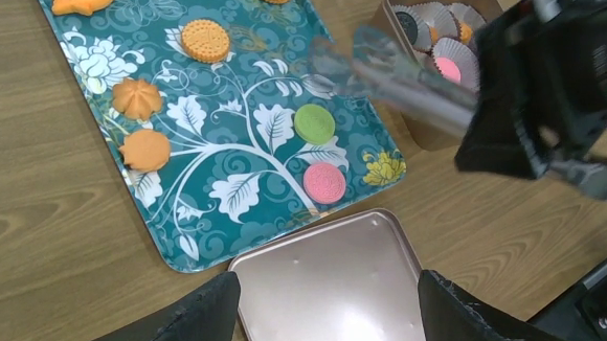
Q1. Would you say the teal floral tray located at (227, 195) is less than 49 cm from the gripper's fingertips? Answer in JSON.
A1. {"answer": true}

